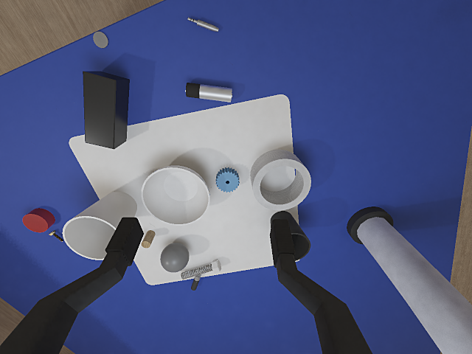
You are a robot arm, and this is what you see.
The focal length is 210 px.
Prompt: Looking at the gripper, is the coin at column 100, row 40 off to its left or its right? Answer in a sentence.
Response: The coin at column 100, row 40 lies to the gripper's left.

Prompt: Does the roll of tape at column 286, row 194 lie on the left-hand or right-hand side of the gripper? Answer in a sentence.
Response: Relative to the gripper, the roll of tape is on the right.

Prompt: The roll of tape: still ahead of the fingertips after they advance 100 millimeters in the direction they face? Reply YES or NO.
Response: YES.

